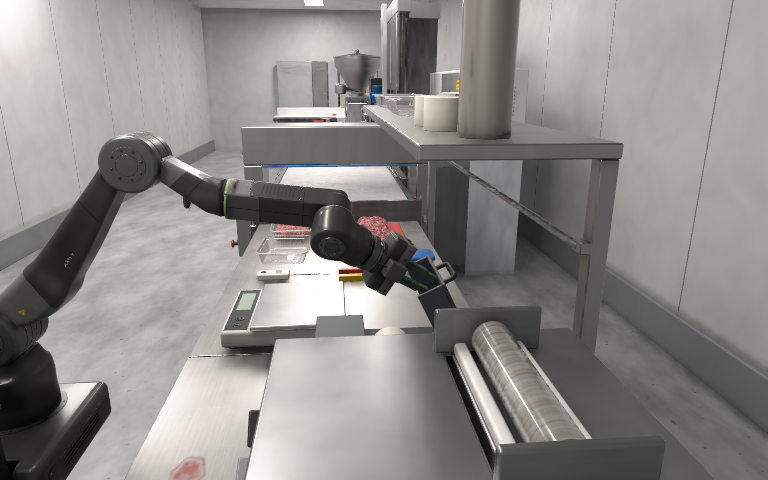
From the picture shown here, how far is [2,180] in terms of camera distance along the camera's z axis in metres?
4.506

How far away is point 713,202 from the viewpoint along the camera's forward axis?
2728 mm

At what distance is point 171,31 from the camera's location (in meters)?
9.341

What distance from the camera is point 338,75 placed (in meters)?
11.875

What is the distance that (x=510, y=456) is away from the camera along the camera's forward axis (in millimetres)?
412

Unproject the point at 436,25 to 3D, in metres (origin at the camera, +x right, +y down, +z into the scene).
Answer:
(0.539, -2.204, 5.393)

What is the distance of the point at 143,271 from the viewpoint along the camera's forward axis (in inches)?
172.74

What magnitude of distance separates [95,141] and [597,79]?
219.13 inches

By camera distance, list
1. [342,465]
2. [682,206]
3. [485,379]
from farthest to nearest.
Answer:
[682,206]
[485,379]
[342,465]

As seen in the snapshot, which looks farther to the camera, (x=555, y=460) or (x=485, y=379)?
(x=485, y=379)

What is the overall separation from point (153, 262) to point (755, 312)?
14.234 feet

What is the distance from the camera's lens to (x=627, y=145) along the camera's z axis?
3.517 meters

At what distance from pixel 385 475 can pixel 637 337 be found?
10.610 ft

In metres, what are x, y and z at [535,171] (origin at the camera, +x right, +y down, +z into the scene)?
(1.485, -0.671, 5.146)

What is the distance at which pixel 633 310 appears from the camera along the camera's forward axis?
3402 mm

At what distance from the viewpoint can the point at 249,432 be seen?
672 millimetres

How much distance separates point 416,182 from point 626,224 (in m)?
1.539

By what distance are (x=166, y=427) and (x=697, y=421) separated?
2.437m

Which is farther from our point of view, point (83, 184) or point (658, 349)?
point (83, 184)

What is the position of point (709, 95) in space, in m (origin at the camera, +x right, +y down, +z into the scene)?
(1.698, -0.754, 2.739)

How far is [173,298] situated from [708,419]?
3.382 meters

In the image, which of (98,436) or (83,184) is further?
(83,184)

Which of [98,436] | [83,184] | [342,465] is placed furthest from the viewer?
[83,184]
